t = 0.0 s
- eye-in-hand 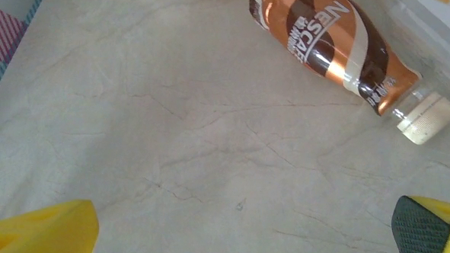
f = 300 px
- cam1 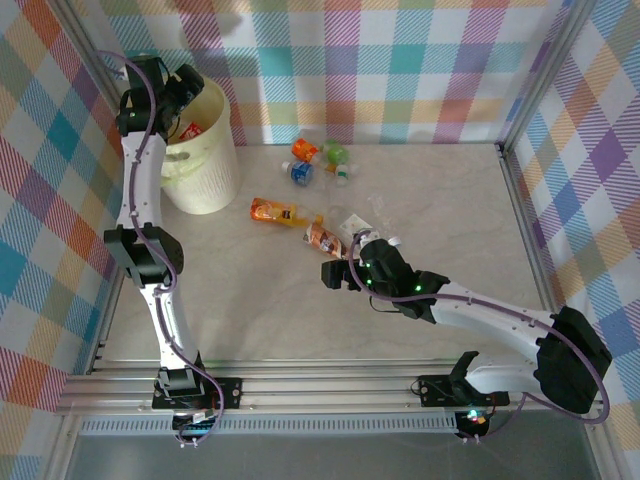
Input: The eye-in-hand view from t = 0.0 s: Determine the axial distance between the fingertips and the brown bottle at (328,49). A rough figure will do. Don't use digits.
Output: twelve centimetres
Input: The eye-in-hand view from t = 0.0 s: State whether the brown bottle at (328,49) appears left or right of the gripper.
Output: right
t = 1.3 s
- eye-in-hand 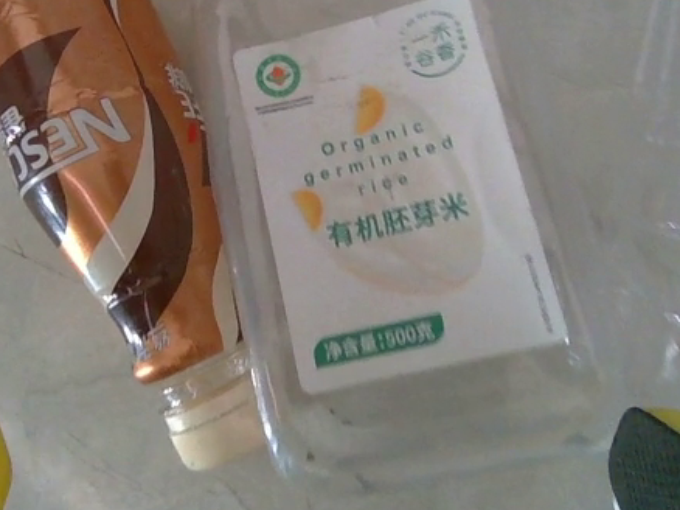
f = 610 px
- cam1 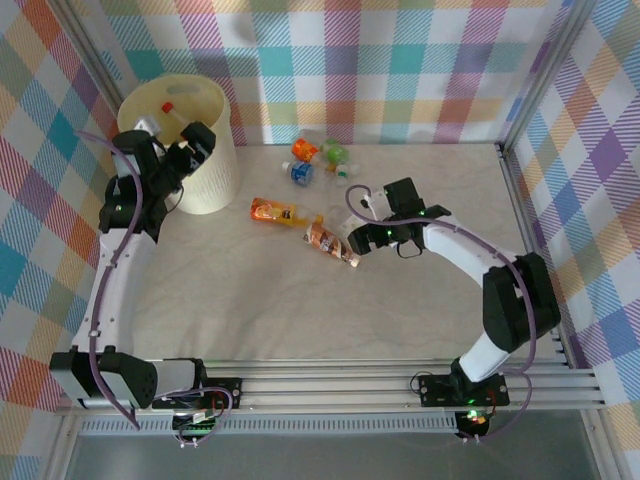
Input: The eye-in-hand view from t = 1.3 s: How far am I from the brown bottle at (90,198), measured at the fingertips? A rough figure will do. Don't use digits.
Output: nine centimetres
